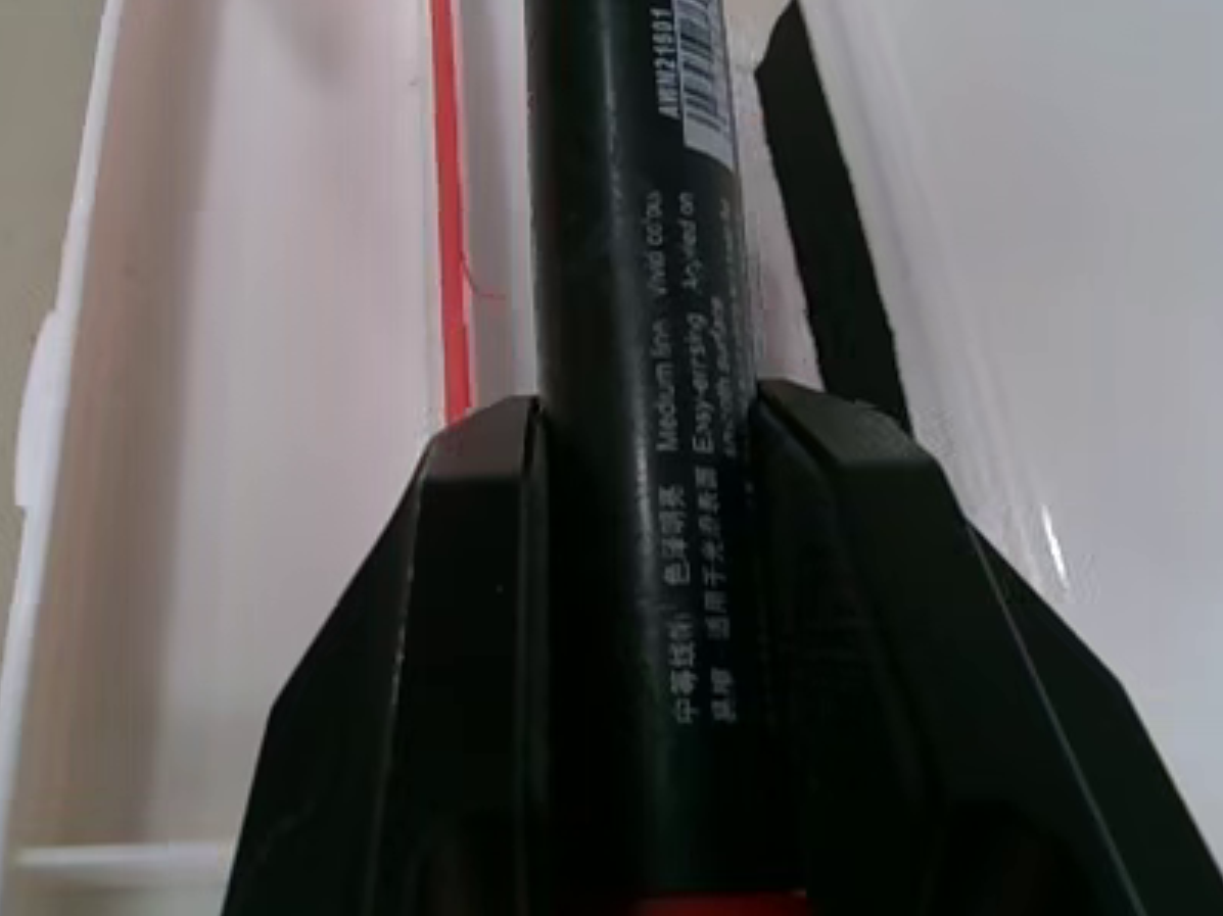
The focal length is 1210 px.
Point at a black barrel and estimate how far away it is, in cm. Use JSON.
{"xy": [666, 733], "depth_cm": 7.7}
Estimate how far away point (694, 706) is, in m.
0.078
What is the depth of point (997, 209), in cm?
14.3
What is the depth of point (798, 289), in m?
0.163
